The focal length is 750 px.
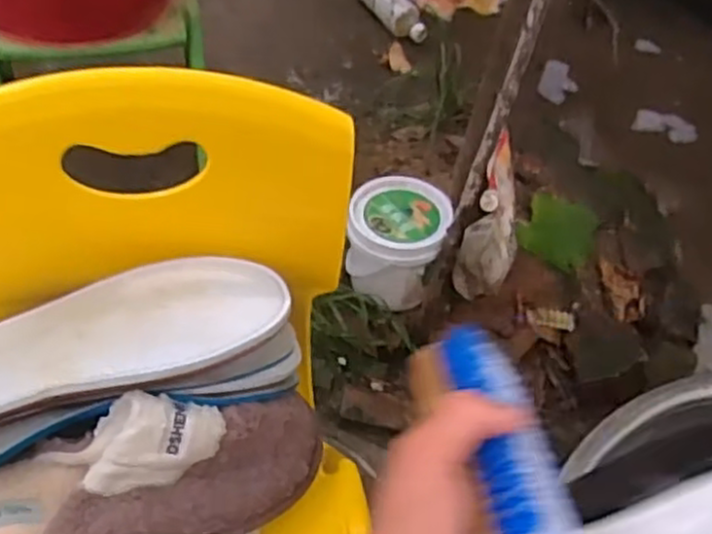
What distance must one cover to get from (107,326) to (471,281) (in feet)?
1.92

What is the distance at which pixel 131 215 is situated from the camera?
1.715ft

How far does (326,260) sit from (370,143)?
2.276 ft

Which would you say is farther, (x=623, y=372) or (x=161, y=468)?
(x=623, y=372)

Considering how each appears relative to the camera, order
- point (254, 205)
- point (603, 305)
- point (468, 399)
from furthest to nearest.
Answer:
point (603, 305) > point (254, 205) > point (468, 399)

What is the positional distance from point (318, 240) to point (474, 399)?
0.801 feet

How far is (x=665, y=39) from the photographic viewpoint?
1512 millimetres

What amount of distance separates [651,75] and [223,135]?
1.26 m

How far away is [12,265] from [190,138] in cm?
15.3

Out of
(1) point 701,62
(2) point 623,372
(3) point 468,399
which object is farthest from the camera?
(1) point 701,62

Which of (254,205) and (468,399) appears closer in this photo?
(468,399)

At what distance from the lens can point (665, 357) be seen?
1.00 m

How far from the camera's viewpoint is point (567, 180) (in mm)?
1179

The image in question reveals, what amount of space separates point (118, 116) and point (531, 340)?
0.64 m

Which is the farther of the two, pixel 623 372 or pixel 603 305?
pixel 603 305

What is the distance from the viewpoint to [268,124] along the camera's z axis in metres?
0.50

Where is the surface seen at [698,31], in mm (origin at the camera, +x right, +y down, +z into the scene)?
(604, -416, 1466)

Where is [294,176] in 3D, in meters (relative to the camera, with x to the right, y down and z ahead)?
(-0.044, -0.061, 0.519)

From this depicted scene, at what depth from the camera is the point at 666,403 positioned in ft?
2.48

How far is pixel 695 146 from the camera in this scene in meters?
1.51

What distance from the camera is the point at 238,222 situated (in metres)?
0.54

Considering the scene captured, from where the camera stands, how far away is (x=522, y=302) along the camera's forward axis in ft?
3.25

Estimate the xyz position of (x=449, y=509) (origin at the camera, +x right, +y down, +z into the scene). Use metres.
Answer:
(0.035, 0.094, 0.288)
